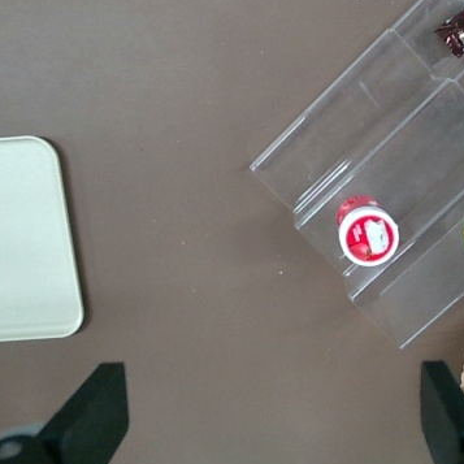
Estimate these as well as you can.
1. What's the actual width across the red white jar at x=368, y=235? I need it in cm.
4.8
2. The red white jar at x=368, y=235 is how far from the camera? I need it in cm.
42.4
